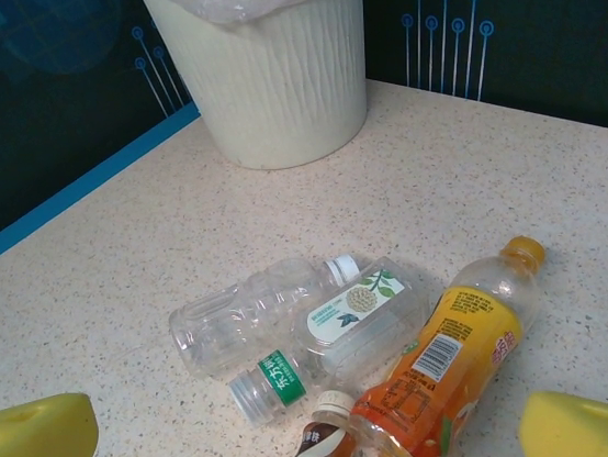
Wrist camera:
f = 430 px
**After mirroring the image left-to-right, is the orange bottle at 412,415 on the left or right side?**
Left.

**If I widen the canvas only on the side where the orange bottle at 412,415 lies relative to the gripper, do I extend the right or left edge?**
Right.

